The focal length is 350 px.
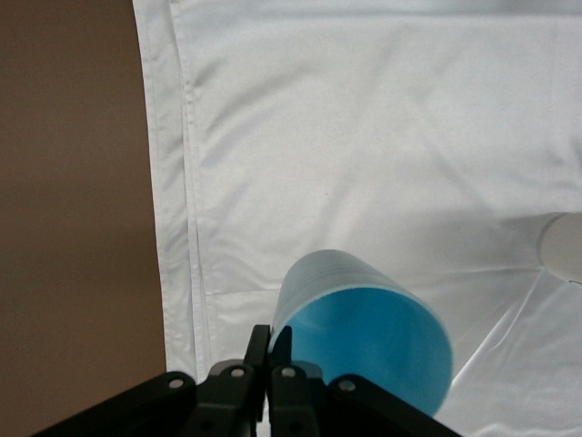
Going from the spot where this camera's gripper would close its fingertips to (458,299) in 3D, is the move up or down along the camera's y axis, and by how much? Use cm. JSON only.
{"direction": "down", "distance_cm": 4.0}

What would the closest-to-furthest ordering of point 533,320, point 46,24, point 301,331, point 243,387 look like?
point 243,387
point 301,331
point 46,24
point 533,320

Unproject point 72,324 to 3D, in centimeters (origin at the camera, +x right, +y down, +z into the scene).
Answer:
(-29.3, 13.5, 46.1)

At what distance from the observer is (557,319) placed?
1.577 feet

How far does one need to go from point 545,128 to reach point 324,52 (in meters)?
0.285

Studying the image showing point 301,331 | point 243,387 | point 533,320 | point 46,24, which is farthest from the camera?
point 533,320

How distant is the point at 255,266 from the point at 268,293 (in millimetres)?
41

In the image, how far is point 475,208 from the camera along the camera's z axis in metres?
0.445

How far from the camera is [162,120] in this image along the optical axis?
412mm

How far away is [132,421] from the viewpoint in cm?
9.4

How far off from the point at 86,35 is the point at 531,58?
1.679 feet

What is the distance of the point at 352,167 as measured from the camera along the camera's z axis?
42.9 centimetres

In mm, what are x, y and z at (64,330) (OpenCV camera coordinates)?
(-304, 142, 462)

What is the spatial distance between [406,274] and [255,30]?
0.347m

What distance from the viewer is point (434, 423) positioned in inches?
3.64

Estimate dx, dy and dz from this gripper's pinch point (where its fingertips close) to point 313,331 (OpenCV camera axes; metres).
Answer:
(0.022, 0.006, 0.054)

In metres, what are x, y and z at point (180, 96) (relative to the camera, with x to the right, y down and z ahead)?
(-0.132, -0.146, 0.408)

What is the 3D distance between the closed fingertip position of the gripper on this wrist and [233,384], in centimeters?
5.6

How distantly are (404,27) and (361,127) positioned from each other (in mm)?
119

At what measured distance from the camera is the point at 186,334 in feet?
1.534

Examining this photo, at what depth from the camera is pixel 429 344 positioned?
160 millimetres

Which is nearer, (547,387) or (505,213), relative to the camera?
(505,213)

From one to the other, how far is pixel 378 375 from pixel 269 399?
9.7 centimetres

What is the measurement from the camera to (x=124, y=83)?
40.3 cm

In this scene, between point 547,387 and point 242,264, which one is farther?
point 547,387

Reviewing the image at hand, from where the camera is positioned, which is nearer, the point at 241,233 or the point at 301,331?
the point at 301,331

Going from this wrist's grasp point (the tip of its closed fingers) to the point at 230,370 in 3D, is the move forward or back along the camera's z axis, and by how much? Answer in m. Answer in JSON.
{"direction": "back", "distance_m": 0.045}
